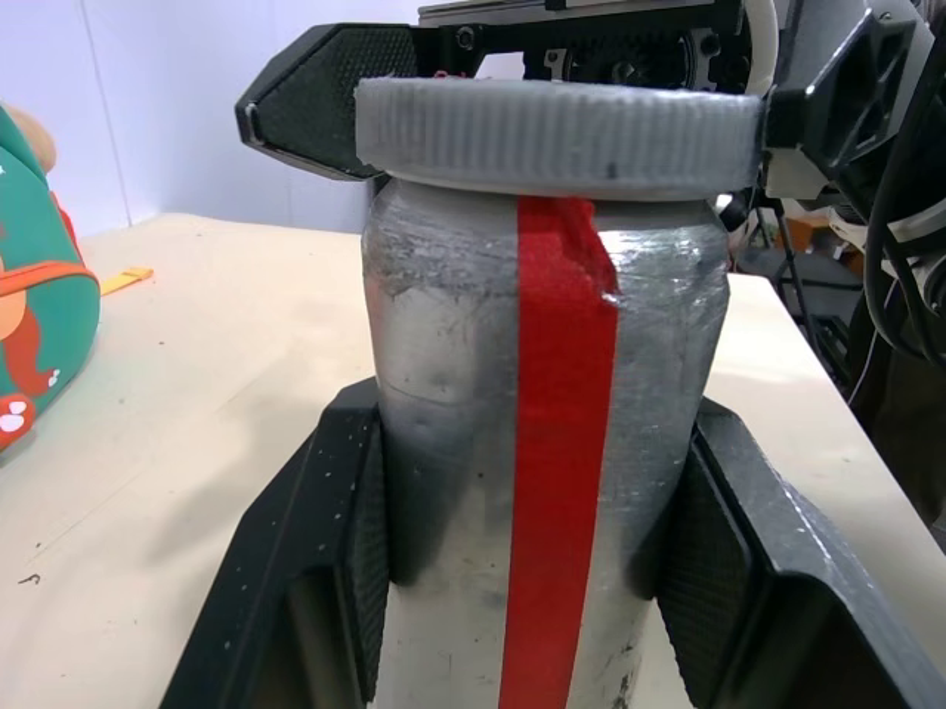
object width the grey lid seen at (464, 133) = 0.01 m
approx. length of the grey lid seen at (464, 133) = 0.04 m
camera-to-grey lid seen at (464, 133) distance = 0.06 m
